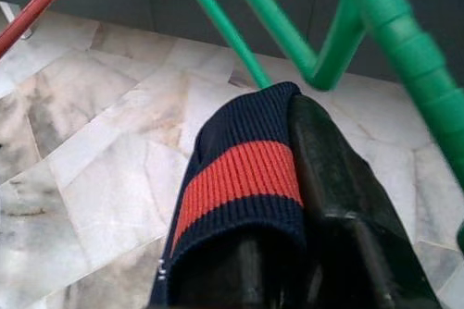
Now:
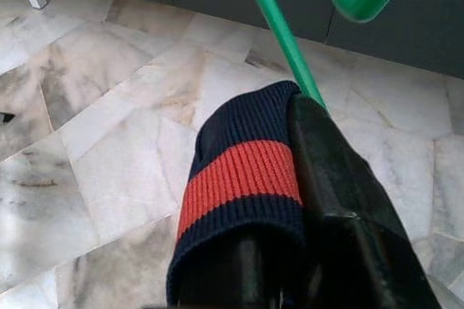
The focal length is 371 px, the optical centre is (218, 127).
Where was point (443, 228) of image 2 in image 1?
[427, 236]
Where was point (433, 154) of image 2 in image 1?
[414, 163]
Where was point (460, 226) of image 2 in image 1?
[444, 233]
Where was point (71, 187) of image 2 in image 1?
[61, 214]
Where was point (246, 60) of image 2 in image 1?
[229, 81]
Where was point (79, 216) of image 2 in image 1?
[69, 243]
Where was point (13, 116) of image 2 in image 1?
[0, 146]
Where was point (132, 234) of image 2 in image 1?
[123, 259]
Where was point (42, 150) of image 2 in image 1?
[30, 179]
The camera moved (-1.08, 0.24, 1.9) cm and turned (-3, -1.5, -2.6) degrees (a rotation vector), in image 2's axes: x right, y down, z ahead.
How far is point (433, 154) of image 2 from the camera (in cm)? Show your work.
In image 1: (414, 163)
Lens distortion: small
With the camera's turn undone = (414, 163) rotated by (3, 1.5, 2.6) degrees = (424, 153)
Disparity in x = 424 - 433 = -9 px, too small to triangulate
Estimated depth ≈ 90.4 cm
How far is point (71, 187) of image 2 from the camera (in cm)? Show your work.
In image 1: (61, 214)
Lens distortion: small
With the camera's turn undone = (61, 214) rotated by (3, 1.5, 2.6) degrees = (71, 186)
Disparity in y = 186 - 187 = -1 px, too small to triangulate
Estimated depth ≈ 86.8 cm
